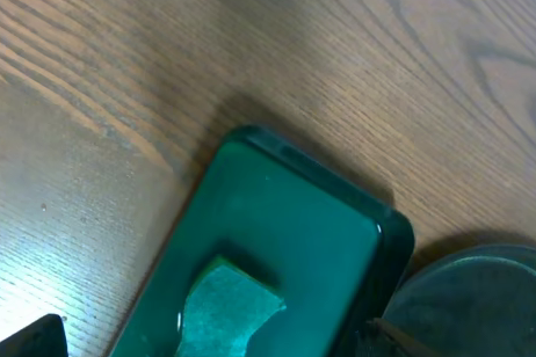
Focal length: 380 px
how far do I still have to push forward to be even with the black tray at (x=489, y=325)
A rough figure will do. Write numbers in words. twenty-two centimetres
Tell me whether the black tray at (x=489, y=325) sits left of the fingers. no
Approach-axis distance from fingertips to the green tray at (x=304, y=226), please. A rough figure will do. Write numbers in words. twenty-one centimetres
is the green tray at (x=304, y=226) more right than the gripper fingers yes
